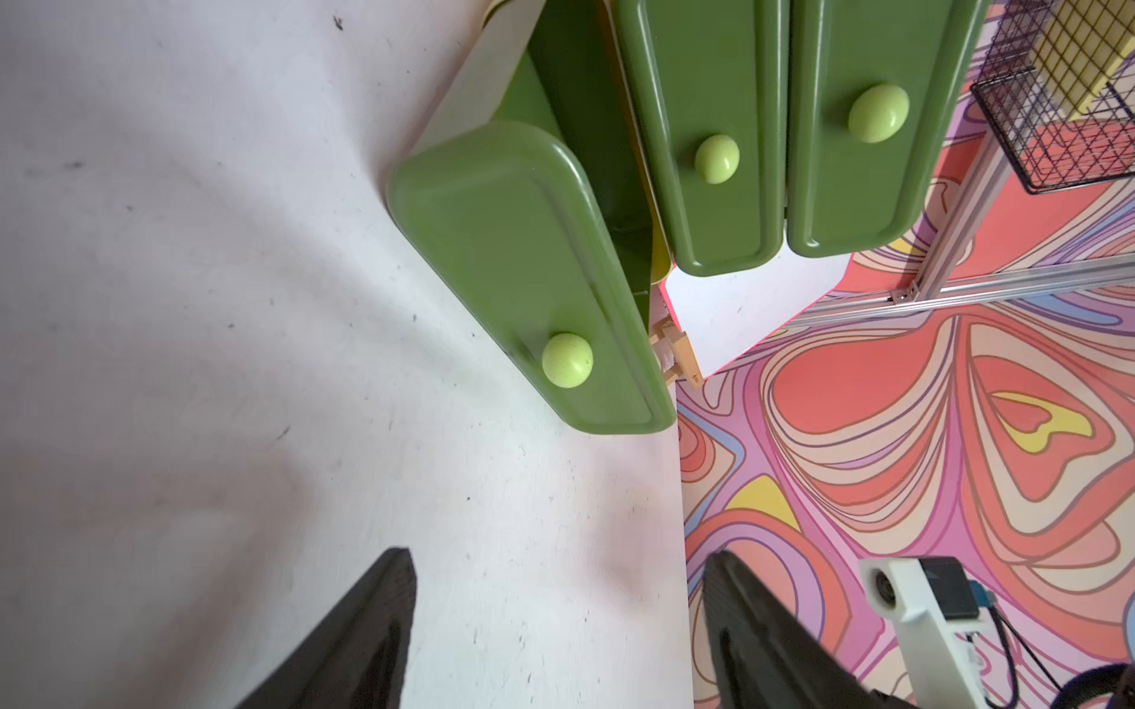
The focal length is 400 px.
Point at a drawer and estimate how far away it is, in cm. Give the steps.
Position in the image: (861, 42)
Edge pixels: (790, 125), (946, 129)
Size in the image = √((946 - 790)² + (129 - 125)²) = 156 px
Physical size ≈ 7.6 cm
Depth = focal length · physical size / size in the image = 400 · 7.6 / 156 = 19.5 cm
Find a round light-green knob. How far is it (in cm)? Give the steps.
Position in the image: (881, 109)
Edge pixels: (860, 94), (897, 131)
Size in the image = √((897 - 860)² + (131 - 94)²) = 52 px
Physical size ≈ 2.4 cm
Depth = focal length · physical size / size in the image = 400 · 2.4 / 52 = 18.5 cm
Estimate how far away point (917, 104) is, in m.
0.195
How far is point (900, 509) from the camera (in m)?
0.611
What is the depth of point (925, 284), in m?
0.670
